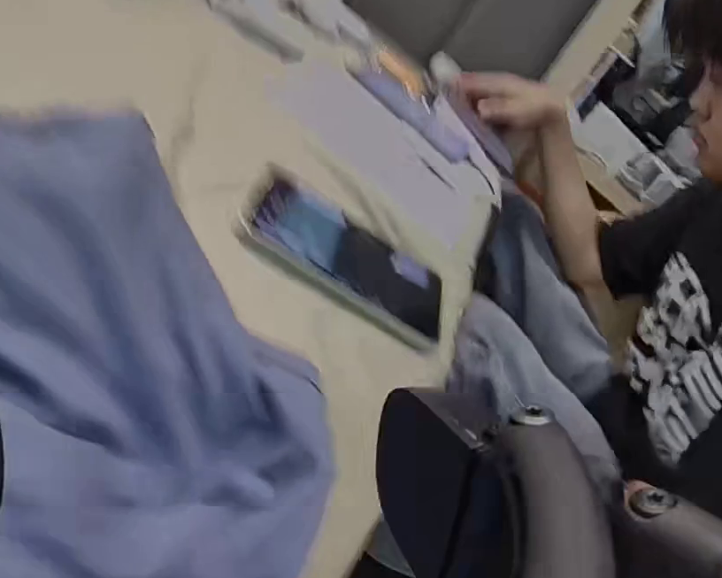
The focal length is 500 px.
Verify: the spot at pixel (340, 425) has smaller depth from the camera than the spot at pixel (503, 44). Yes or no? Answer: yes
Which one's further back, the spot at pixel (50, 395) or the spot at pixel (318, 129)? Answer: I think the spot at pixel (318, 129).
Measured from the camera, is the spot at pixel (71, 340) farther than the spot at pixel (180, 66)? Yes or no? Answer: no
Quick one: depth of the spot at pixel (418, 336)? Answer: Depth: 13.1 inches.
Please estimate how far the spot at pixel (50, 395) lies from the spot at pixel (340, 425). Answer: Best guess: 5.8 inches.
Between the spot at pixel (503, 44) and the spot at pixel (318, 129), how far is it? Answer: I get 15.6 inches.
Measure how far the spot at pixel (418, 336) and the spot at pixel (180, 66) are from each other. Answer: Straight line: 11.1 inches.
